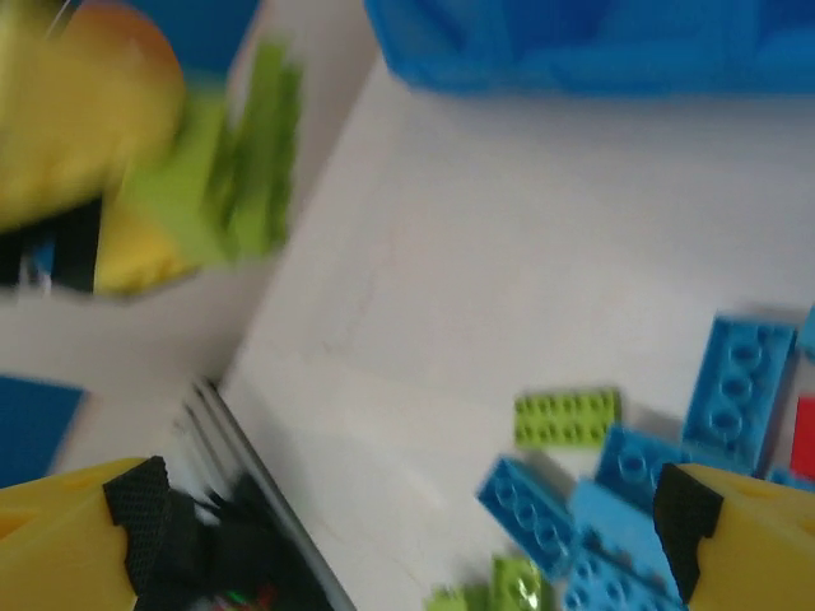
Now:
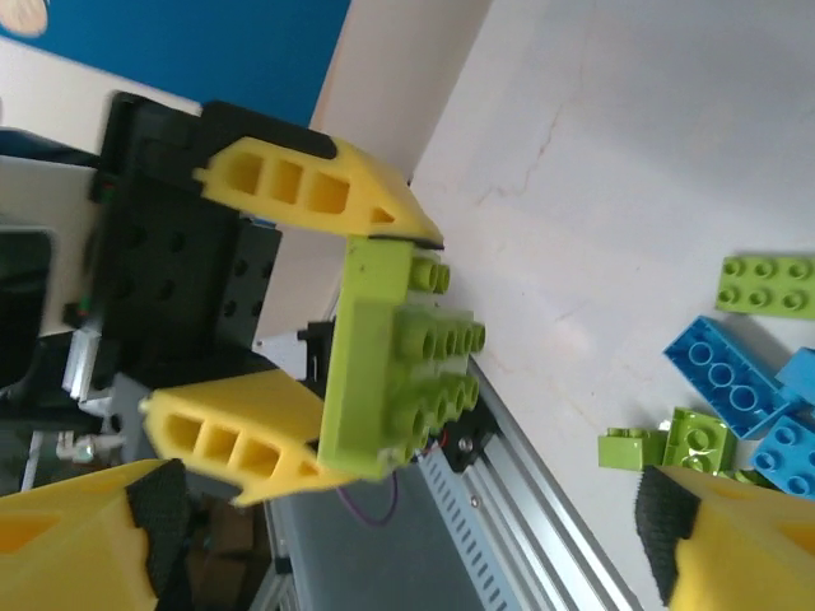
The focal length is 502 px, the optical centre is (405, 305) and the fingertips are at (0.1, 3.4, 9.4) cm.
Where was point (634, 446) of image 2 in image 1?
[460, 608]
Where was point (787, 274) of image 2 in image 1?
[563, 408]
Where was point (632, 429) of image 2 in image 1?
[456, 587]
